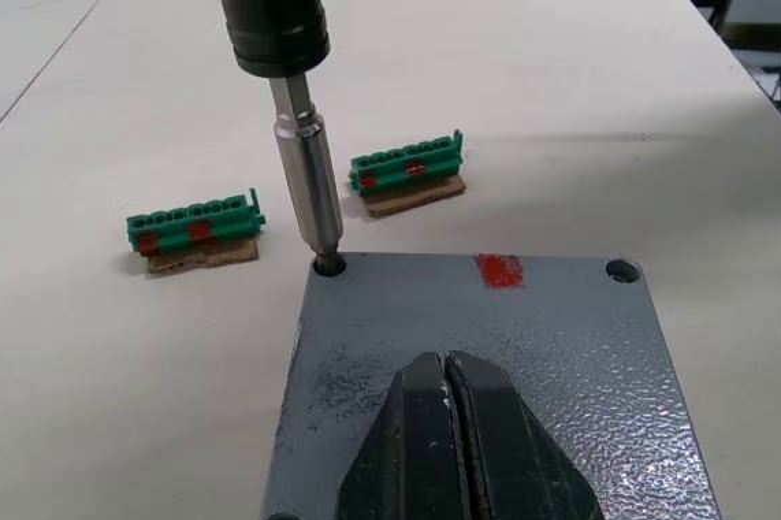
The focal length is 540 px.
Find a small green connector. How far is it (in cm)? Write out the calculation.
Position in the image: (428, 160)
Endpoints: (350, 181), (461, 151)
Span in the image = √((461 − 350)² + (181 − 151)²) = 115 px
Actual span ≈ 4.7 cm
Distance from the camera = focal length × actual span ÷ span in the image = 540 × 4.7 ÷ 115 = 22.1 cm
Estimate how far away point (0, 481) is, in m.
0.144
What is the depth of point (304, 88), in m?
0.095
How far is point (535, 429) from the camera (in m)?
0.079
